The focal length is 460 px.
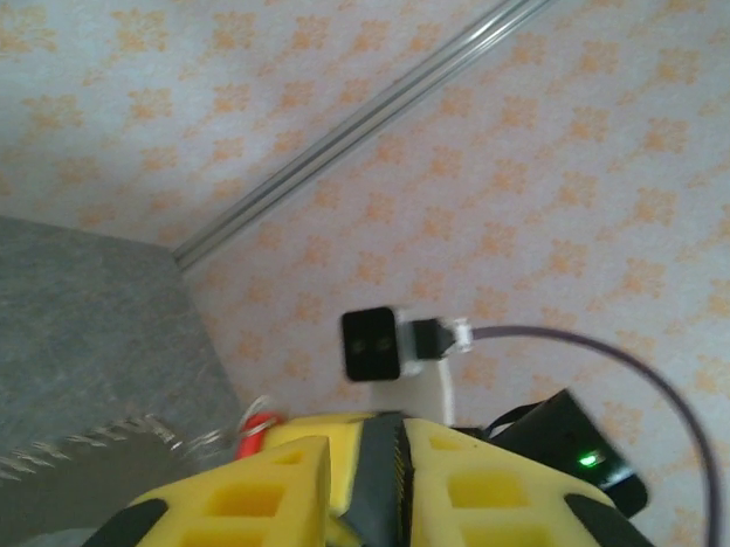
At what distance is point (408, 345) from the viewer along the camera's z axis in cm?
25.2

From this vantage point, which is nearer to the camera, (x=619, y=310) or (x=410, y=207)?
(x=619, y=310)

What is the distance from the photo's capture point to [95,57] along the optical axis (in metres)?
0.427

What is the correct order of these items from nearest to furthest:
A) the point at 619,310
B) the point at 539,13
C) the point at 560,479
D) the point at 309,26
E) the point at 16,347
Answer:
1. the point at 560,479
2. the point at 16,347
3. the point at 309,26
4. the point at 619,310
5. the point at 539,13

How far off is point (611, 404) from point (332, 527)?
0.535m

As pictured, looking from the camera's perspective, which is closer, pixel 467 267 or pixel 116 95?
pixel 116 95

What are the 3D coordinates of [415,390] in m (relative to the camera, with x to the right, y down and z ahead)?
(0.028, 0.065, 0.254)

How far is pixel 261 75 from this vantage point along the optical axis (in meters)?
0.552

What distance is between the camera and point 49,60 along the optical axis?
40.7 centimetres

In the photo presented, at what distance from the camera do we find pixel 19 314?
47.7cm

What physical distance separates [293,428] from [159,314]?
56.2 centimetres

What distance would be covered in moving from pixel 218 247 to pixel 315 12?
43.1 centimetres

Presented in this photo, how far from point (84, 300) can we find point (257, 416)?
0.494 meters

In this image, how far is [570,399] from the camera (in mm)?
267

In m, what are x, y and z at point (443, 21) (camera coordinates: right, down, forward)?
(0.108, -0.346, 0.630)

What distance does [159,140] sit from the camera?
1.840 ft

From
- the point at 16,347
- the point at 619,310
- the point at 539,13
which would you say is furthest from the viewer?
the point at 539,13

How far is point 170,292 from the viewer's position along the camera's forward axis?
72.0 cm

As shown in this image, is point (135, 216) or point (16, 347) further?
point (135, 216)

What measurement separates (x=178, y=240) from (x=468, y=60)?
0.550 meters

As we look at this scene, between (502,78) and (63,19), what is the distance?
21.60 inches

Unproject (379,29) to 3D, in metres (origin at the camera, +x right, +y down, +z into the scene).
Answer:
(0.018, -0.310, 0.582)

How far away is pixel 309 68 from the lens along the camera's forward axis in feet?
1.910
